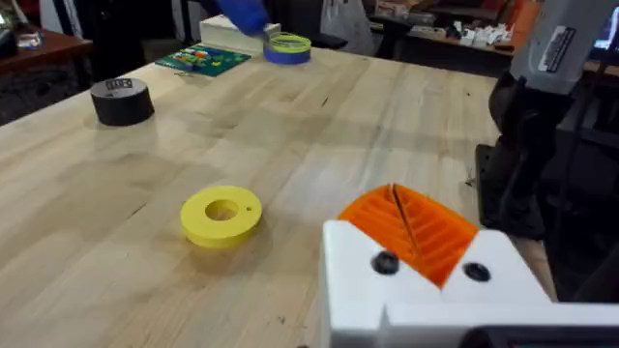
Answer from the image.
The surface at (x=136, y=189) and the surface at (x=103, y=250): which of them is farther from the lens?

The surface at (x=136, y=189)

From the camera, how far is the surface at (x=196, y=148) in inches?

20.6 inches

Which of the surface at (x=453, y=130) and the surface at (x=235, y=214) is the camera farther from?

The surface at (x=453, y=130)

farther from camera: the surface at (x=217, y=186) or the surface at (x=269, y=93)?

The surface at (x=269, y=93)

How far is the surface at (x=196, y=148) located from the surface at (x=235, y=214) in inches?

6.6 inches

